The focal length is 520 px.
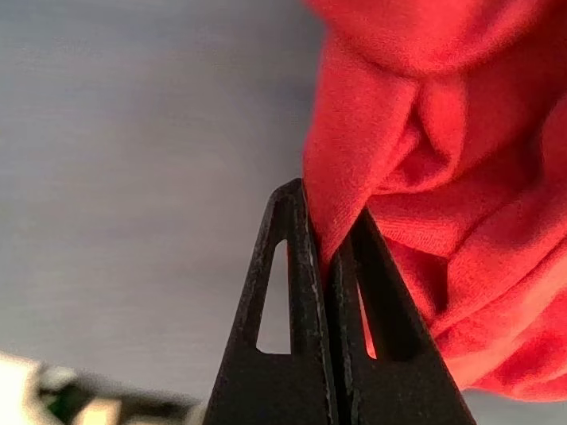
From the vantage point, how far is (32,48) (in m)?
0.129

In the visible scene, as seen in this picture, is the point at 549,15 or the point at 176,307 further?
the point at 176,307

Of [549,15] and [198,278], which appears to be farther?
[198,278]

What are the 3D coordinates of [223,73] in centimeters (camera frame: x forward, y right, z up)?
(14.0, -1.7, 3.8)

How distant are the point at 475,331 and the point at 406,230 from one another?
0.143 ft

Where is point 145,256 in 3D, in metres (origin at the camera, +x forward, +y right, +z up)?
(0.177, -0.048, -0.015)

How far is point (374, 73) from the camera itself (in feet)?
0.404

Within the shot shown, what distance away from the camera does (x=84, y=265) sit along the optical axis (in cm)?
17.7

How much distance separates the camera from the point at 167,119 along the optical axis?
0.146m

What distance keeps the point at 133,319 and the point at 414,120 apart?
131mm

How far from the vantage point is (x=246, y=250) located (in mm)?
179

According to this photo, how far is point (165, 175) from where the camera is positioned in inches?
6.16

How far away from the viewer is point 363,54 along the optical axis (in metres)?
0.122

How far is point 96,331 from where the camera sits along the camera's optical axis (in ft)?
0.670

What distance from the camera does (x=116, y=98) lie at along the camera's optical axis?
140 mm

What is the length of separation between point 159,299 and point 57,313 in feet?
0.132

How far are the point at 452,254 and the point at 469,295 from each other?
0.013 meters

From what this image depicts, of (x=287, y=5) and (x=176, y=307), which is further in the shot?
(x=176, y=307)

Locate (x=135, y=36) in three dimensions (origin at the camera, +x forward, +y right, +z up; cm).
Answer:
(13.2, -3.8, 4.5)

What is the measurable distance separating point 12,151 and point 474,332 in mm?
147

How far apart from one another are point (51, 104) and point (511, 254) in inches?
5.20
